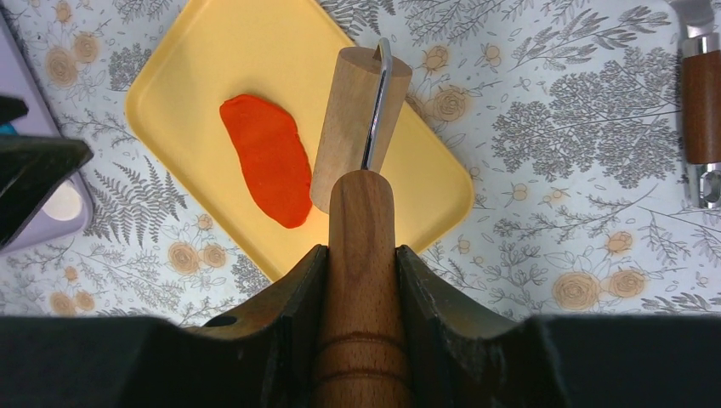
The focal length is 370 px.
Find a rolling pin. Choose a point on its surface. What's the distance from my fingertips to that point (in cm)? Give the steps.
Where the fingertips would meet: at (361, 253), depth ≈ 14.9 cm
Rolling pin: at (356, 76), depth ≈ 17.9 cm
Forward = object depth - fingertip depth = 17.9 - 14.9 = 3.0 cm
Right of the fingertips ≈ -0.3 cm
Down from the fingertips ≈ -8.3 cm
Distance = √(forward² + right² + down²) = √(3.0² + (-0.3)² + (-8.3)²) = 8.8 cm
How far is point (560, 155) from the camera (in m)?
0.304
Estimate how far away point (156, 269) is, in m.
0.430
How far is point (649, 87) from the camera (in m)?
0.277
